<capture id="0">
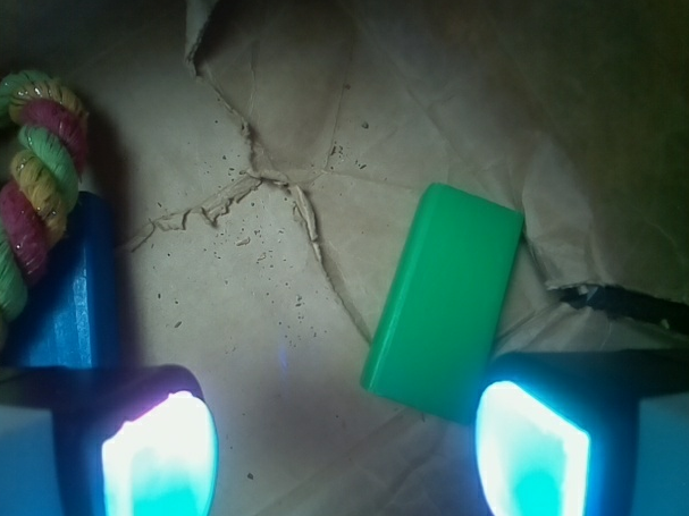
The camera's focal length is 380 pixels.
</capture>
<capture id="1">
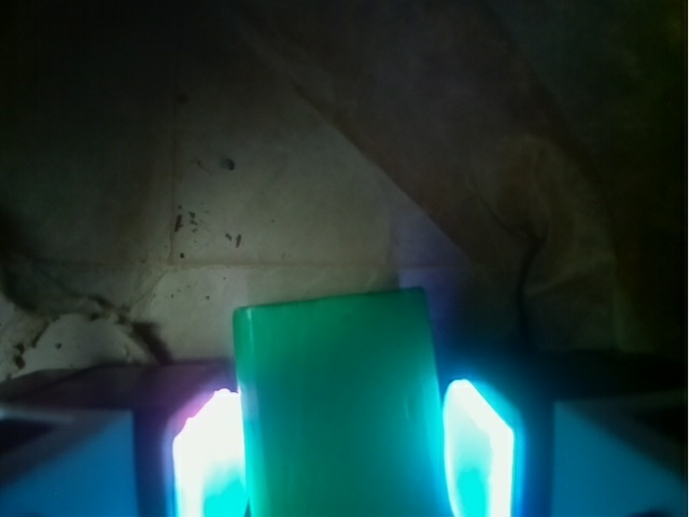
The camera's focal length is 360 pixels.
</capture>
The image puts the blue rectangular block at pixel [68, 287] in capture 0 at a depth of 0.101 meters.
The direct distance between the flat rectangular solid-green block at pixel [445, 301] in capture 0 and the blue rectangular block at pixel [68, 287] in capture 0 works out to 0.111 meters.
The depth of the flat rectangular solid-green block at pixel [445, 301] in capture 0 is 0.115 meters.
